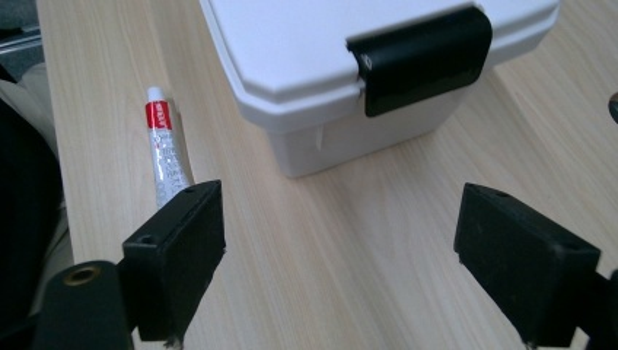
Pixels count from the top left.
I'd like the distance from the camera to pixel (436,99). A rough figure will do.
Answer: I'd say 22 centimetres.
I'd like the distance from the camera to the latch located at (419,59). A rough figure will do.
Answer: I'd say 15 centimetres.
I'd like the distance from the camera to pixel (553,323). A rough figure will do.
Answer: I'd say 7 centimetres.
I'd like the distance from the camera to pixel (248,76). A rough figure will do.
Answer: I'd say 14 centimetres.
I'd like the distance from the camera to pixel (443,166). A rough figure will do.
Answer: I'd say 28 centimetres.
I'd like the distance from the camera to pixel (231,61). A rough figure will do.
Answer: I'd say 15 centimetres.
Does pixel (575,70) fall at a range of less than 70 centimetres from the camera?
Answer: yes
